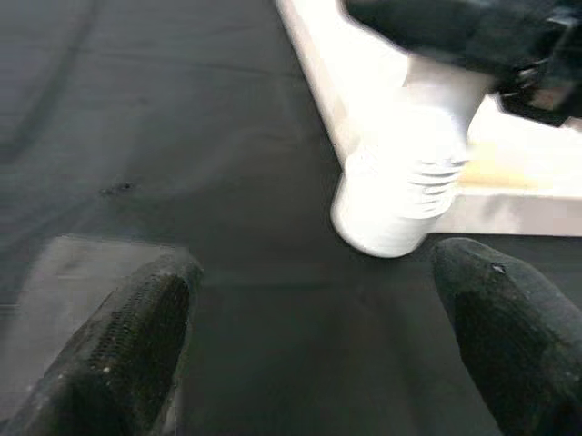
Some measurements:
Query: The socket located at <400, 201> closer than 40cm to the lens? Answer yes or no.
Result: yes
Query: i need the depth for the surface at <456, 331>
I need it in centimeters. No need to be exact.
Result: 9
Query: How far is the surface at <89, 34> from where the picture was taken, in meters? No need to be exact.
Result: 0.31
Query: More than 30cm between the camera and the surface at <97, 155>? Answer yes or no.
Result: no
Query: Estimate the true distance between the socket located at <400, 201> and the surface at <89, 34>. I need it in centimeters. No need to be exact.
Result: 30
